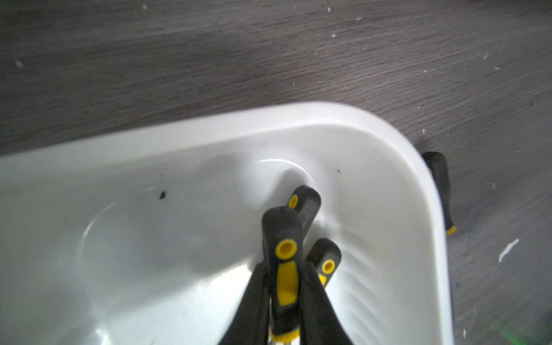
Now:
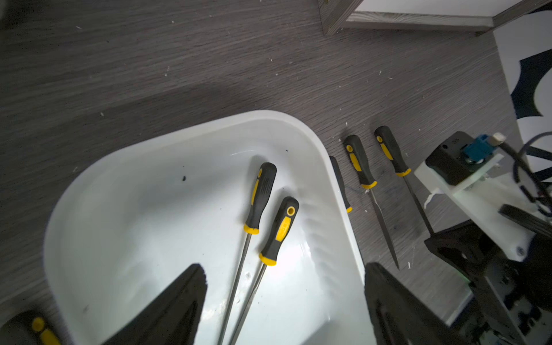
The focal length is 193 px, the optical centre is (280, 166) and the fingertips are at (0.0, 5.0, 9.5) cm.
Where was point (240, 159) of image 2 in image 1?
[262, 172]
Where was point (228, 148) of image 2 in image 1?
[243, 155]
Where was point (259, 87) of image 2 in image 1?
[303, 53]
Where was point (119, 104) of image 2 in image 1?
[53, 49]
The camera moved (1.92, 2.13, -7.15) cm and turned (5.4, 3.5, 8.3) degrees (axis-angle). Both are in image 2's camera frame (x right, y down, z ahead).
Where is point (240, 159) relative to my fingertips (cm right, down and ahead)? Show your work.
Same point in image 1: (262, 172)
Lens distortion: small
Without the rotation = (262, 172) rotated by (-5.4, -3.5, -8.3) degrees = (252, 194)
Parallax in y = 194 - 159 = 35 px
Pixels from centre = 194 - 166 = 28 px
Depth = (focal length * move down - pixels from centre * move ahead) / parallax = (193 * 2.13 - 28 * (-7.15)) / 35 = (411.09 - (-200.2)) / 35 = 611.29 / 35 = 17.5 cm
Right of the camera = (x - centre x) * depth / focal length = (240 - 280) * 17.5 / 193 = -3.6 cm
Down from the camera = (y - centre y) * depth / focal length = (159 - 166) * 17.5 / 193 = -0.6 cm
Offset = (right, down, depth) - fingertips = (-3.6, -0.6, 17.5) - (0.0, 5.0, 9.5) = (-3.6, -5.6, 8.0) cm
Between the fingers? no
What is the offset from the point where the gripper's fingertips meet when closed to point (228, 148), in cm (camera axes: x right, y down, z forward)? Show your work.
Same point in image 1: (243, 155)
Lens distortion: small
Without the rotation = (243, 155) rotated by (-5.4, -3.5, -8.3) degrees = (231, 180)
Parallax in y = 180 - 148 = 32 px
Pixels from centre = 180 - 166 = 14 px
Depth = (focal length * move down - pixels from centre * move ahead) / parallax = (193 * 2.13 - 14 * (-7.15)) / 32 = (411.09 - (-100.1)) / 32 = 511.19 / 32 = 16.0 cm
Right of the camera = (x - centre x) * depth / focal length = (228 - 280) * 16.0 / 193 = -4.3 cm
Down from the camera = (y - centre y) * depth / focal length = (148 - 166) * 16.0 / 193 = -1.5 cm
Offset = (right, down, depth) - fingertips = (-4.3, -1.5, 16.0) - (0.0, 5.0, 9.5) = (-4.3, -6.5, 6.5) cm
Between the fingers? no
